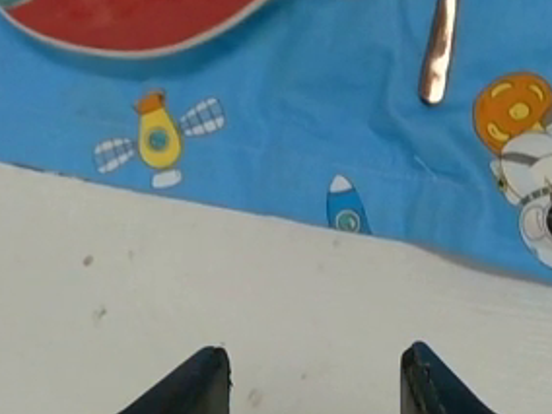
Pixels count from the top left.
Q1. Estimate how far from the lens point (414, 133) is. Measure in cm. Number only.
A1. 32.6

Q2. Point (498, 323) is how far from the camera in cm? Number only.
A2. 31.7

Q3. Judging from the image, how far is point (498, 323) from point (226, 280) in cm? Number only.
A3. 12.6

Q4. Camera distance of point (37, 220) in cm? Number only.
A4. 39.8

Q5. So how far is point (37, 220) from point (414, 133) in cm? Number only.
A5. 19.7

